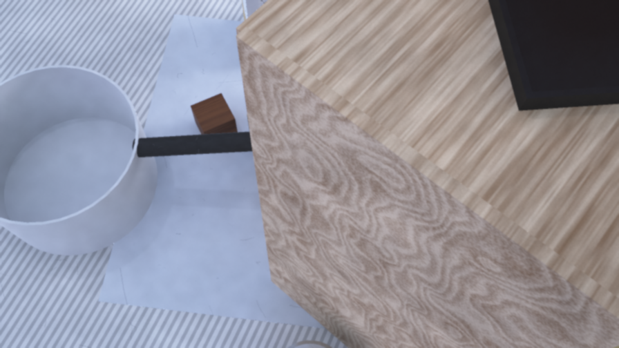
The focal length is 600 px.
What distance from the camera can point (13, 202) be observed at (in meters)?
0.74

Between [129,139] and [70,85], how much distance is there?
99 millimetres

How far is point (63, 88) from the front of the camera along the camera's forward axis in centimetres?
73.6

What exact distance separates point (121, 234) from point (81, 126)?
0.17 metres

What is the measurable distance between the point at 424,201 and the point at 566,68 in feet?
0.30

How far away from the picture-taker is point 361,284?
456 millimetres

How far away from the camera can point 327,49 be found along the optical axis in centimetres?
29.0

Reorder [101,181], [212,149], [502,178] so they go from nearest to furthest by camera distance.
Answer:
1. [502,178]
2. [212,149]
3. [101,181]

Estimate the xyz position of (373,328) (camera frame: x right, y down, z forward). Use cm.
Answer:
(5.7, 13.8, 53.1)

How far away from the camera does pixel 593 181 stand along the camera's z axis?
0.26m

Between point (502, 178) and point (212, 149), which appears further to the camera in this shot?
point (212, 149)

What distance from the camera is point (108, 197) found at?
63.8 cm

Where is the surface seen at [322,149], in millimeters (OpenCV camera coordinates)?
(7, -13, 319)

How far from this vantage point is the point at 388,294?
42.6 cm

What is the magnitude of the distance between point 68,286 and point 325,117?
53.6cm

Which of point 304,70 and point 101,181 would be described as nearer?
point 304,70

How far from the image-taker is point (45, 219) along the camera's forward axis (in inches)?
28.98
